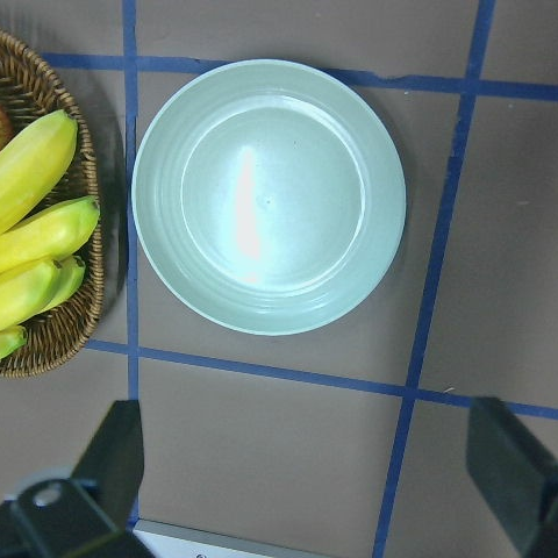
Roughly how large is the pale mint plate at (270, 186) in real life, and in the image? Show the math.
Actual size ≈ 19.5 cm
Edges: (170, 99), (366, 295)
Size in the image = √((366 − 170)² + (295 − 99)²) = 277 px
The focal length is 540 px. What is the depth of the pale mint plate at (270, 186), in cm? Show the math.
Depth = focal length × actual size ÷ size in the image = 540 × 19.5 ÷ 277 = 38.0 cm
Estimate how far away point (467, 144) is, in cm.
37.2
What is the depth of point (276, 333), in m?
0.41
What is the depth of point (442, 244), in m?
0.40
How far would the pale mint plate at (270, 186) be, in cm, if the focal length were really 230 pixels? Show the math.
Depth = focal length × actual size ÷ size in the image = 230 × 19.5 ÷ 277 = 16.2 cm
